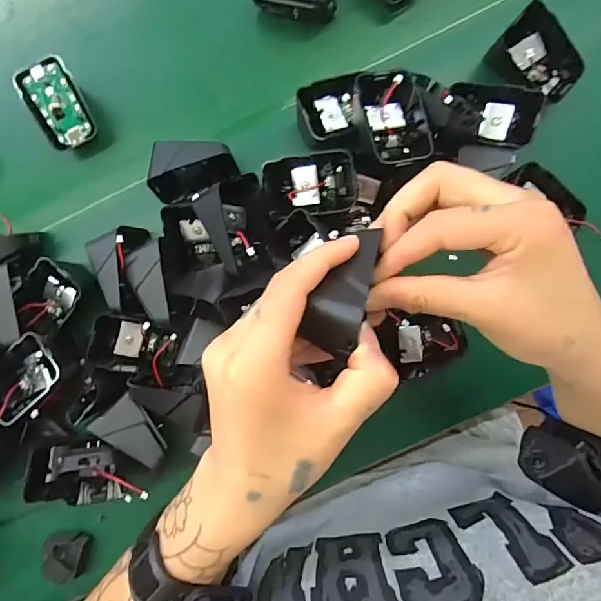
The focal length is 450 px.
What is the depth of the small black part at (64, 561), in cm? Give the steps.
Opposite edges: (65, 531), (65, 582)
True size ≈ 4.3 cm
Size in pixels = 582 - 531 = 51 px
Depth = focal length × true size / size in pixels = 450 × 4.3 / 51 = 37.9 cm
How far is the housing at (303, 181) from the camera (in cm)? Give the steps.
Opposite edges: (261, 185), (356, 185)
True size ≈ 7.1 cm
Size in pixels = 356 - 261 = 95 px
Depth = focal length × true size / size in pixels = 450 × 7.1 / 95 = 33.6 cm
